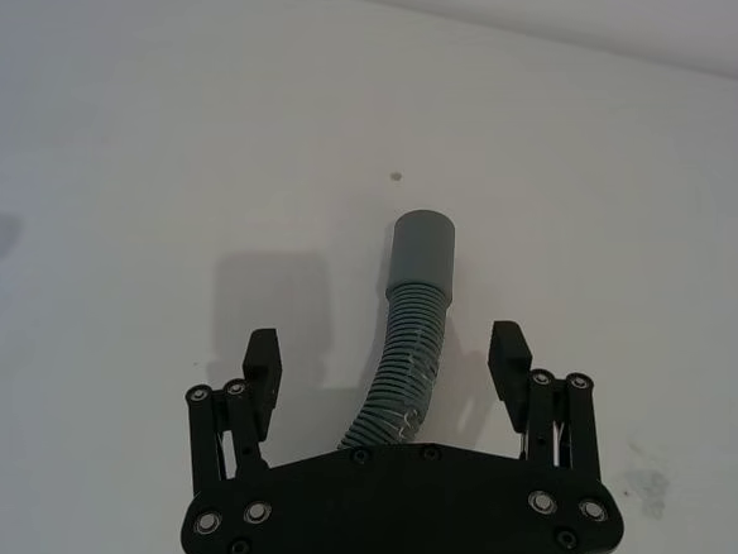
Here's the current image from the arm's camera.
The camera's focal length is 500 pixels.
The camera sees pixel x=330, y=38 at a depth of 11.9 in.
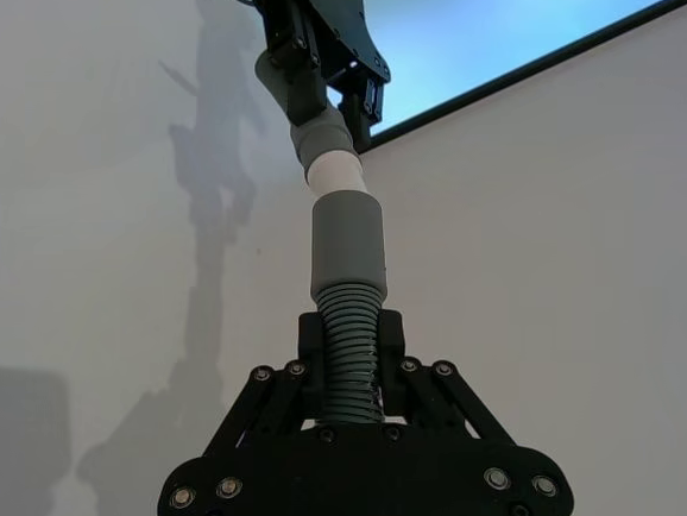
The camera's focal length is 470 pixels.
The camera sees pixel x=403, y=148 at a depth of 31.3 in.
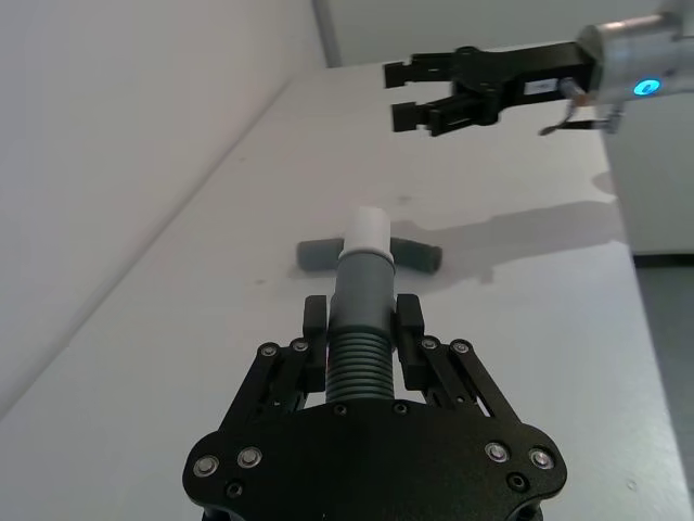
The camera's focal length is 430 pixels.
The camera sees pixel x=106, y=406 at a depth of 12.2 in.
